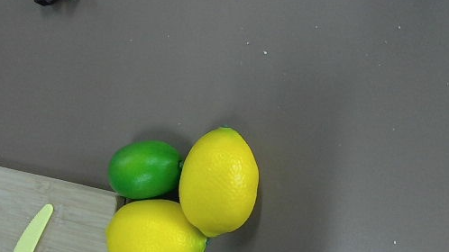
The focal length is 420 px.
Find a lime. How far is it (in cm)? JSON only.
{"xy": [144, 166], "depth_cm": 36.5}
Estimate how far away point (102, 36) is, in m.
0.434
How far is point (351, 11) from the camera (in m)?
0.368
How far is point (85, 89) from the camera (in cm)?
43.6
